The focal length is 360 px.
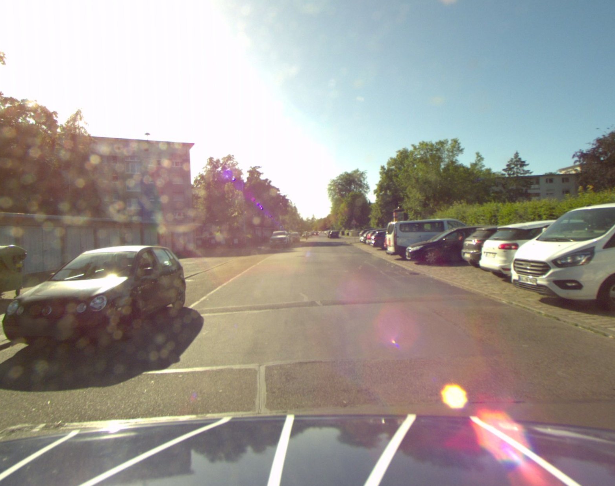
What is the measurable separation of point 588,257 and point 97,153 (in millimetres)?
57526

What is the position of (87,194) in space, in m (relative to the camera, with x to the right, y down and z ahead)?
(-28.47, -6.28, 44.83)

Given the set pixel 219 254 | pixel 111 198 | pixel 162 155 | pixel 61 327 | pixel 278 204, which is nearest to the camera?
pixel 61 327

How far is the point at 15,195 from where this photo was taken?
97.0 feet

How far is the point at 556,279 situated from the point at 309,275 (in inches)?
311

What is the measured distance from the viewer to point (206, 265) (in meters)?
19.8

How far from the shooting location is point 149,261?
6763 millimetres

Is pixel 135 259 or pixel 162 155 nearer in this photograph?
pixel 135 259

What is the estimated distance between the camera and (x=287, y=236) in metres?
38.7

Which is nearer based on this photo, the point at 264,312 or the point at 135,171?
the point at 264,312

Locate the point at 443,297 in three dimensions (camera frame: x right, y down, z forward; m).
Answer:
(3.28, 1.33, 8.96)

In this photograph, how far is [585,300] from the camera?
659 cm

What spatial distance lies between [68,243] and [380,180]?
208 ft

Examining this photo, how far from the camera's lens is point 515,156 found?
78.9 m

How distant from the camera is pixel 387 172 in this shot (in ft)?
240

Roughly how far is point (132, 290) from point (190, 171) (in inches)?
2149

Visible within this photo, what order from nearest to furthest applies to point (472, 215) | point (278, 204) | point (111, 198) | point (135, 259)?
point (135, 259), point (472, 215), point (111, 198), point (278, 204)

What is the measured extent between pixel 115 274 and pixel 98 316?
2.55 metres

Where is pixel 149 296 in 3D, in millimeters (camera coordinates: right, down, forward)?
(-2785, 928, 6141)

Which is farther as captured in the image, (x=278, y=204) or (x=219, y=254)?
(x=278, y=204)

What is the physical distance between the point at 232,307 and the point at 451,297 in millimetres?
5268

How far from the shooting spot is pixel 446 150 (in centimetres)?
3481

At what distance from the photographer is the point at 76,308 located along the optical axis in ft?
16.1
